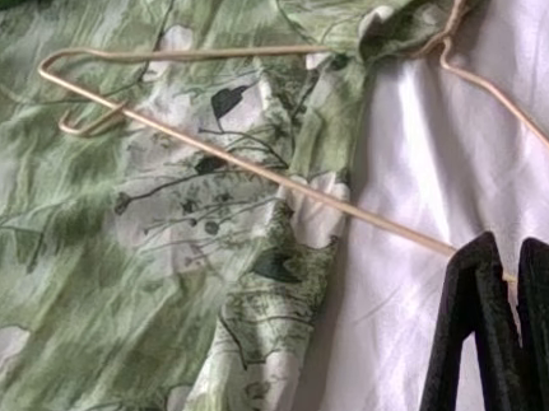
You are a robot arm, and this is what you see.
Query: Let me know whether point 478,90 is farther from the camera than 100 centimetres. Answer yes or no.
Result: no
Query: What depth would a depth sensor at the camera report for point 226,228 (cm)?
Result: around 44 centimetres
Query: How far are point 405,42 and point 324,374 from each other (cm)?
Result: around 20 centimetres
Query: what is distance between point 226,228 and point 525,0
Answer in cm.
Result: around 23 centimetres
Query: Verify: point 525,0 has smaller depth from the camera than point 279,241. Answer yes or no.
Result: no
